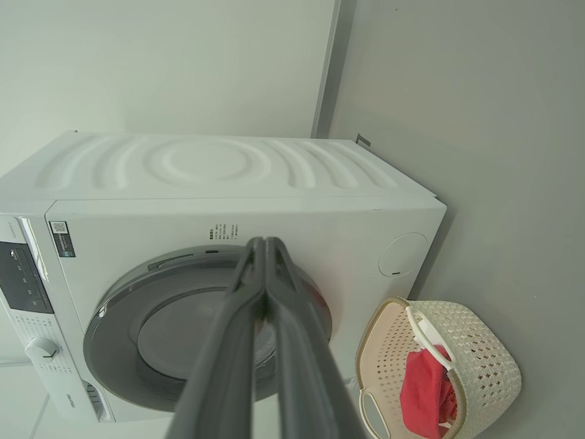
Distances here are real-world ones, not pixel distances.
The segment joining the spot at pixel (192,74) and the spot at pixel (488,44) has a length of 28.0 inches.
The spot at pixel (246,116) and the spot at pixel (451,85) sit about 23.7 inches from each other.
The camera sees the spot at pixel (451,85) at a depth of 19.3 inches.
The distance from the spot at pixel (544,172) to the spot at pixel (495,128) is 3.5 inches.
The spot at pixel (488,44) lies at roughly 16.8 inches from the camera.
